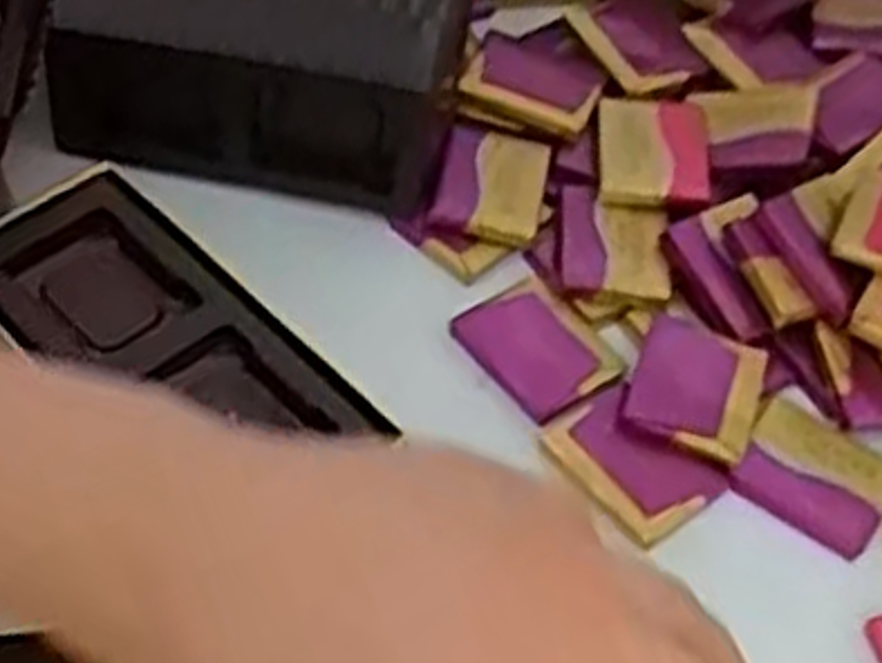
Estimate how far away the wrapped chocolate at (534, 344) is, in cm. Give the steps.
Edge pixels: (487, 299), (584, 400)
Physical size ~ 3.8 cm
Apparent size = sqrt((584 - 487)**2 + (400 - 299)**2) = 140 px
Focal length ~ 1470 px
Distance from the camera = focal length * physical size / apparent size = 1470 * 3.8 / 140 = 39.9 cm
